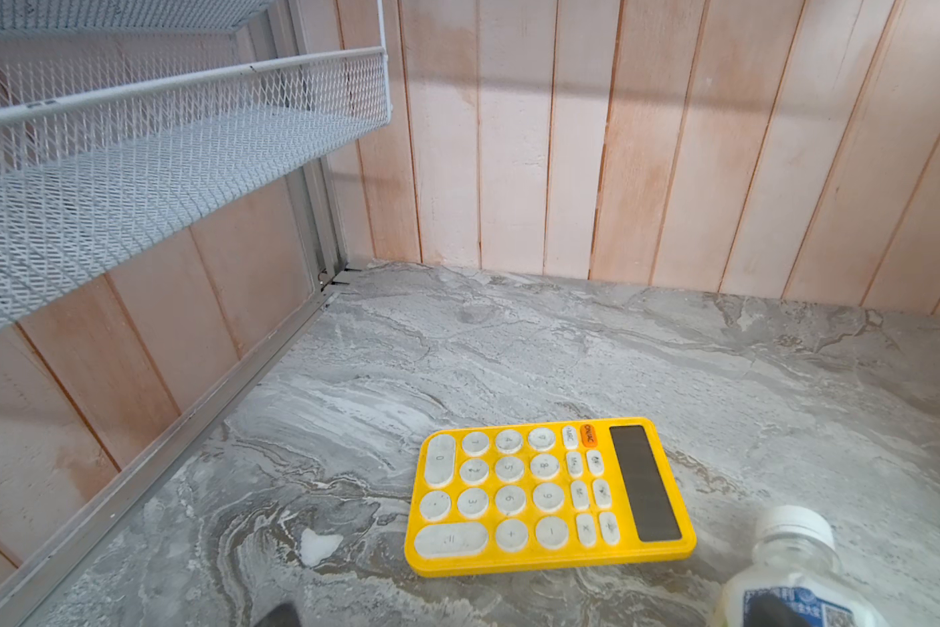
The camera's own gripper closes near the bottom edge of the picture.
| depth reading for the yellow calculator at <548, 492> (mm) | 231 |
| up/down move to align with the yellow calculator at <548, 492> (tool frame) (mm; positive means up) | -72 |
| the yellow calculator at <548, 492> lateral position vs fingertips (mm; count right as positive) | +11 |
